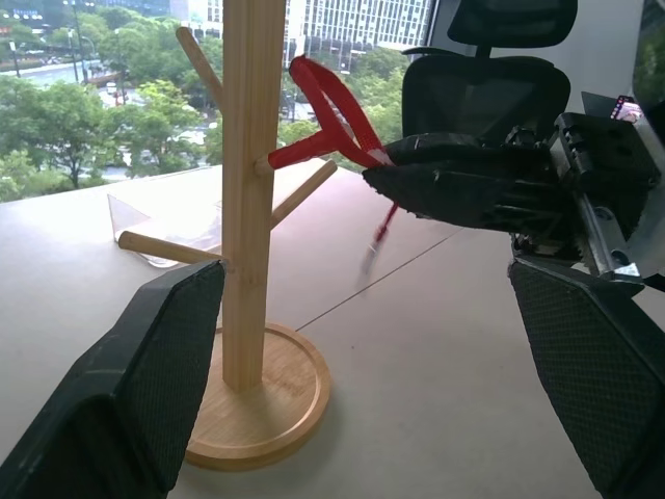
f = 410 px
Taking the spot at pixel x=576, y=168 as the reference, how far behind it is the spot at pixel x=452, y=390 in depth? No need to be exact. 18 centimeters
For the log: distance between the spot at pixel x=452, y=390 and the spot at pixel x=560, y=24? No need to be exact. 110 centimeters
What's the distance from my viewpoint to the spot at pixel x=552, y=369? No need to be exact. 8 centimeters
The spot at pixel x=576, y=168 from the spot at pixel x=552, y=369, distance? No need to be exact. 8 centimeters
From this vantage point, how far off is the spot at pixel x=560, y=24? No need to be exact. 103 centimeters
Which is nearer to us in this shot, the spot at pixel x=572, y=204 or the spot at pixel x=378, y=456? The spot at pixel x=572, y=204
